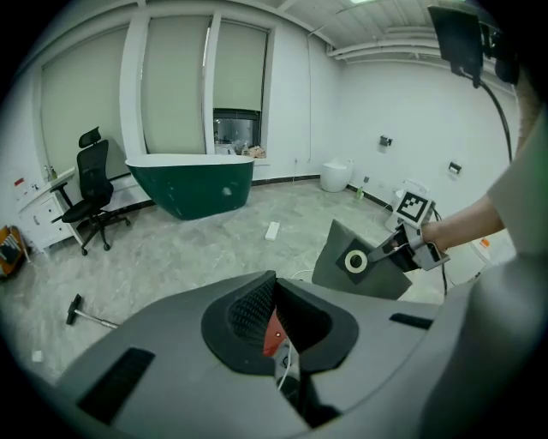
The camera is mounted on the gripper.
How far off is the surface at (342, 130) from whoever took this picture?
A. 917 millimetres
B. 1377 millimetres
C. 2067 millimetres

C

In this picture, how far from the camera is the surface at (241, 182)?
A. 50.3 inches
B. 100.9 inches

A

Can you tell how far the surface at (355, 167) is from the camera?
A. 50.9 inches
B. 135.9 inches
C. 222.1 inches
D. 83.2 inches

D

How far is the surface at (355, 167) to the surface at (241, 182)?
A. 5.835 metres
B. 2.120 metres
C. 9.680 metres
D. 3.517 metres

B

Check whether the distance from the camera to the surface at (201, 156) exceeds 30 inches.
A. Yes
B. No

A

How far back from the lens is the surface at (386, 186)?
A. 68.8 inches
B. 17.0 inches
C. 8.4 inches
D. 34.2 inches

A

